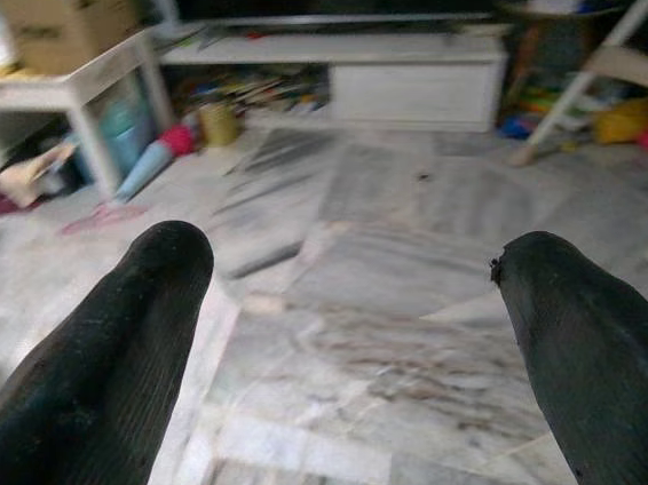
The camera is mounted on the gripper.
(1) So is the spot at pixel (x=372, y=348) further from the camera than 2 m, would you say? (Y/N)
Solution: N
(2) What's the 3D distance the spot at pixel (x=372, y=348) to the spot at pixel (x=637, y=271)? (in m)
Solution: ~0.635 m
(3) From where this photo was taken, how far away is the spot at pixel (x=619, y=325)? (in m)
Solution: Maybe 0.069 m.
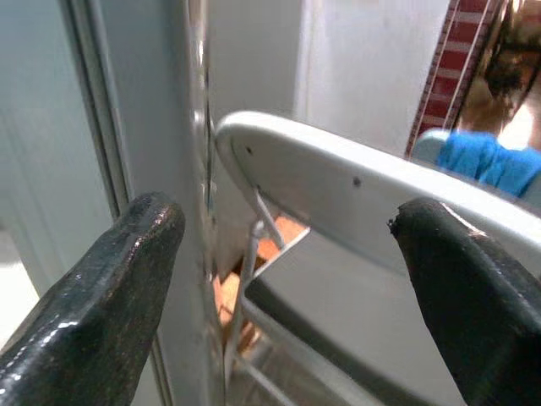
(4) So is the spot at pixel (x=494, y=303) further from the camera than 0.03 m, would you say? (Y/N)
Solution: Y
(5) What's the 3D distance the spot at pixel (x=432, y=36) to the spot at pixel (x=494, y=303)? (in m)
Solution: ~0.757 m
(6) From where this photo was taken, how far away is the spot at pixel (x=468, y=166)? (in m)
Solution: Maybe 0.540 m.
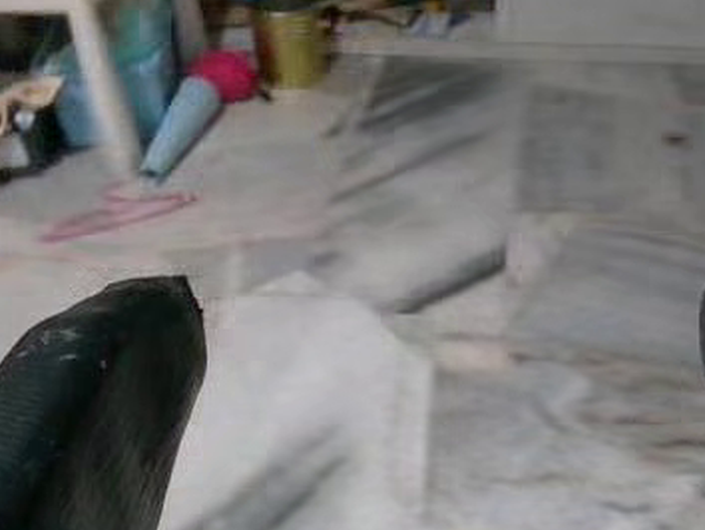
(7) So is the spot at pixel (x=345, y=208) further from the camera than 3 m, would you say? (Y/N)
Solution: N
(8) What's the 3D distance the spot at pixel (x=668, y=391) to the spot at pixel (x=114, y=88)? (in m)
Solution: ~0.985 m
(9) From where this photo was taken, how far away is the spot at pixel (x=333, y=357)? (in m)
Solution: Maybe 1.106 m.
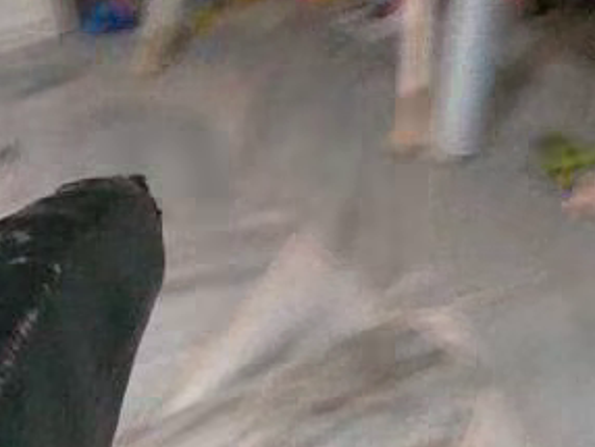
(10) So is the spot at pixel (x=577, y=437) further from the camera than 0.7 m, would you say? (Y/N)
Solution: Y
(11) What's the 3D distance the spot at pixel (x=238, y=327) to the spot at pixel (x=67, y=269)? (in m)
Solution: ~0.980 m
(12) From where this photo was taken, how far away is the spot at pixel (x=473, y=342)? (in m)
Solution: Maybe 1.005 m.
